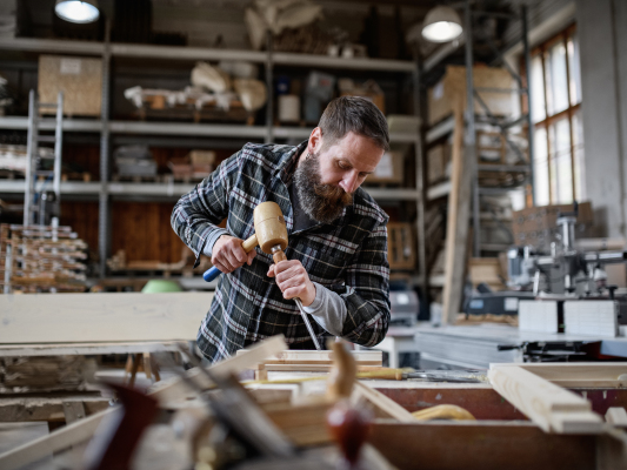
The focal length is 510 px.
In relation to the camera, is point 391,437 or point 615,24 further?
point 615,24

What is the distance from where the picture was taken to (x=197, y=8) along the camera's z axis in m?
8.44

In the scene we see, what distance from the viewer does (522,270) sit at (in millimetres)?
4532

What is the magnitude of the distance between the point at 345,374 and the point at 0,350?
2862 mm

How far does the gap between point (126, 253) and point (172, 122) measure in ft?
6.96

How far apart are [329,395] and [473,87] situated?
696cm

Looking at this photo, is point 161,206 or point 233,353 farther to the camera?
point 161,206

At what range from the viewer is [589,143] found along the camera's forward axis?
6.48 m

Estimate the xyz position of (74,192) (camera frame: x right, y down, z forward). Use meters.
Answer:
(-3.28, -0.59, 6.90)

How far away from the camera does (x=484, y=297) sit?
14.6ft

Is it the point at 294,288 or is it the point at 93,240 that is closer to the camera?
the point at 294,288

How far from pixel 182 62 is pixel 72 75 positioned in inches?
65.1

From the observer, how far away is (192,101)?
7.06 m

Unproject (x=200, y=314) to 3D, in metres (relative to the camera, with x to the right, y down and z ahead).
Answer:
(-0.69, 0.48, 3.07)

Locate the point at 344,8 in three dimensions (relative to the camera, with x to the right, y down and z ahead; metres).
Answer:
(0.52, -3.90, 8.78)

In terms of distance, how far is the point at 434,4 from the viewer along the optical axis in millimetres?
8668

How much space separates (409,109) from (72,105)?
5317 millimetres

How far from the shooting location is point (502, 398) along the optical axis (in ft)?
3.70

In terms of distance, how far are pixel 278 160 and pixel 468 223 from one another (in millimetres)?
5270

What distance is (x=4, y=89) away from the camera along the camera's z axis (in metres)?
6.84

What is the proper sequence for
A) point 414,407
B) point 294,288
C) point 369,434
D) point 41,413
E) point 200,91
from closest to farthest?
point 369,434, point 414,407, point 294,288, point 41,413, point 200,91

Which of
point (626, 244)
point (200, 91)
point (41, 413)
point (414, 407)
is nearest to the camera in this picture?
point (414, 407)

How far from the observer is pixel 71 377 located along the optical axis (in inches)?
188
